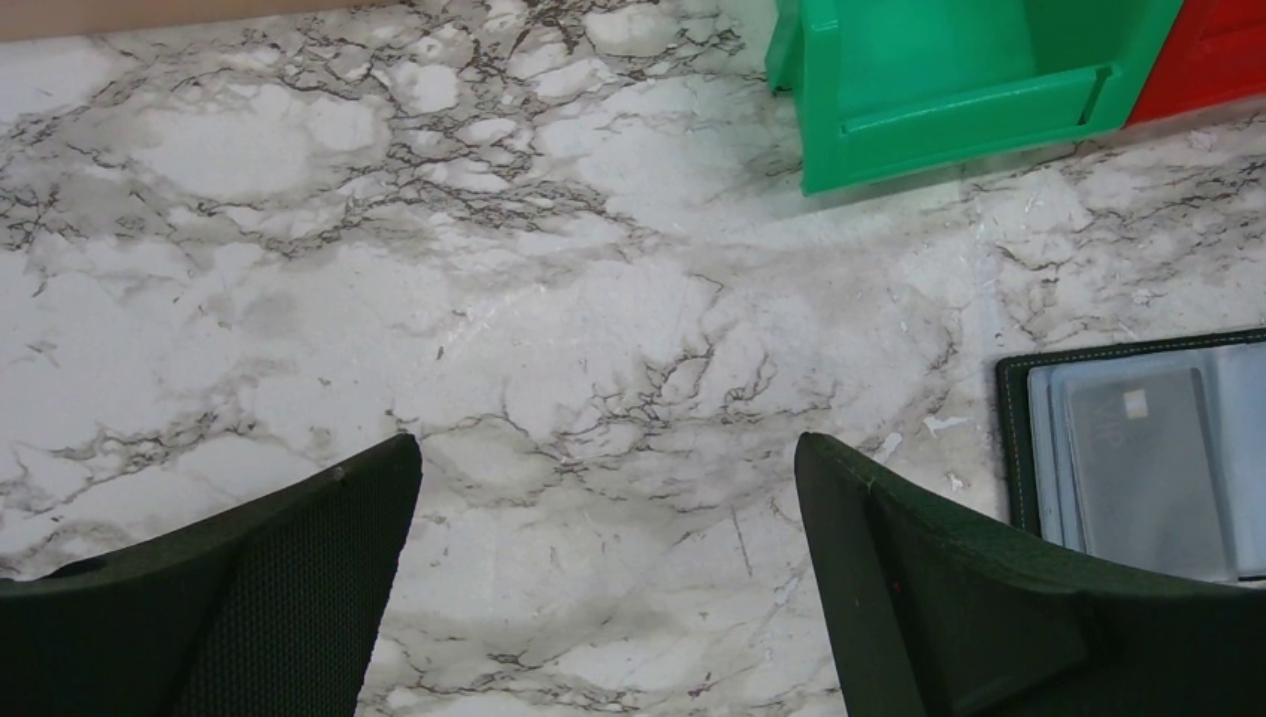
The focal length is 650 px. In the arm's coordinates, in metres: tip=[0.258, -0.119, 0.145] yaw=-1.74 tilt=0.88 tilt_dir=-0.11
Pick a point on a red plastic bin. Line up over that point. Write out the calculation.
Red plastic bin: pixel (1211, 66)
Going straight down, the gripper lands at: (639, 408)
Error right in the image ≈ 0.203 m
Error up in the image ≈ 0.123 m
Image right, in the arm's axes = (cos(yaw), sin(yaw)) = (cos(-1.74), sin(-1.74)) = (-0.168, -0.986)
Image up, in the arm's axes = (-sin(yaw), cos(yaw)) = (0.986, -0.168)
Move = error right * image right + error up * image up = 0.203 * (-0.168, -0.986) + 0.123 * (0.986, -0.168) = (0.087, -0.221) m
New position = tip + move = (0.258, -0.119) + (0.087, -0.221) = (0.345, -0.340) m
Distance to move = sqrt(0.087^2 + (-0.221)^2) = 0.238 m
Lined up before the move (within 0.02 m)? 0.238 >= 0.02, so no
